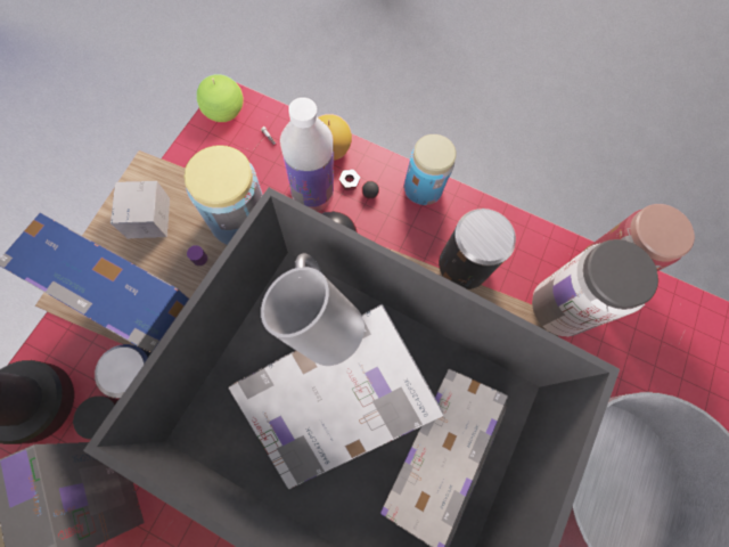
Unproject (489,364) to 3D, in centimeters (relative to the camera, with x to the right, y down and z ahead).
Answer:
(16.6, 12.0, 61.0)

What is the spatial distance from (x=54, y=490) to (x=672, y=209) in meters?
0.703

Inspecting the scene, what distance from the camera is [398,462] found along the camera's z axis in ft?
1.857

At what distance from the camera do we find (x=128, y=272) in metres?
0.429

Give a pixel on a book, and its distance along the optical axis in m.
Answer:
[336,402], 0.511 m

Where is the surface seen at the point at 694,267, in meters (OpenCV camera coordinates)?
(1.179, -0.022, 1.642)

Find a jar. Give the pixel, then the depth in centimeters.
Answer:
(596, 288), 49.2 centimeters

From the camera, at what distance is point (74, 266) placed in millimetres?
428

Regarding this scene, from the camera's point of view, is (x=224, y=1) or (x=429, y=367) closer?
(x=429, y=367)

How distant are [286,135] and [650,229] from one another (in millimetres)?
438

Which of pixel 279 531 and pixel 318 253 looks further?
pixel 318 253

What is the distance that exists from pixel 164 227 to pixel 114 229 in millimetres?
75

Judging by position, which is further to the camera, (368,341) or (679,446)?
(679,446)

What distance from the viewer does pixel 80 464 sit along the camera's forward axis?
1.503ft

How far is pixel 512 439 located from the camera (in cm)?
58.1

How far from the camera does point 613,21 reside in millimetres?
2000

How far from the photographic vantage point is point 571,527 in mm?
472

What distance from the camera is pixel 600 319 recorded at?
0.530 m

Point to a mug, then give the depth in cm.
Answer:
(303,305), 49.9 cm

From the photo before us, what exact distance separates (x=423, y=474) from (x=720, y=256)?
1719 millimetres

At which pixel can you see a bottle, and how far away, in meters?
(308, 156), 0.545 meters
